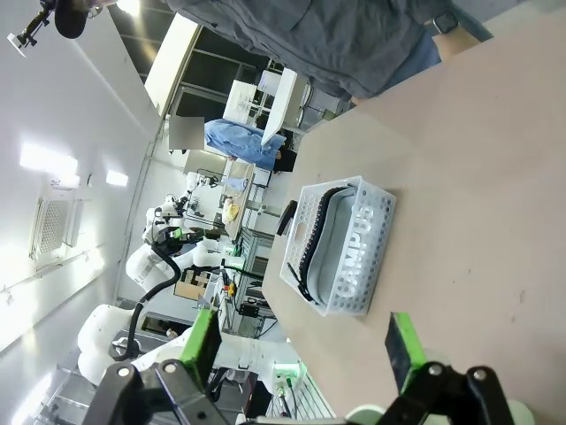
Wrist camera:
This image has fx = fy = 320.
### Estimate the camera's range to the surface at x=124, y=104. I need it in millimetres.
3527 millimetres or so.

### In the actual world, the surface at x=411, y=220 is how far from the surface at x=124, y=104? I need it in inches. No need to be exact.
Looks like 160 inches.

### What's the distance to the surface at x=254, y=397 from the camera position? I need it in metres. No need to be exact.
Maybe 2.14 metres.

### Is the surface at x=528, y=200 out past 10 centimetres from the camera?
yes

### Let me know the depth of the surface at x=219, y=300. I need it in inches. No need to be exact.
It's about 110 inches away.

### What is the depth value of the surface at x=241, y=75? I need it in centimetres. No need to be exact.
It's about 557 centimetres away.

